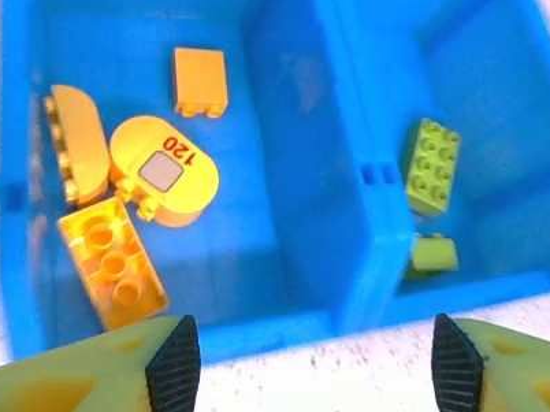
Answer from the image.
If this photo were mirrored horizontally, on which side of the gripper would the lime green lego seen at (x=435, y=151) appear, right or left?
Left.
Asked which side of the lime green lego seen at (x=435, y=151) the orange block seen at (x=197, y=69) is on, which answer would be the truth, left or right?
Left.
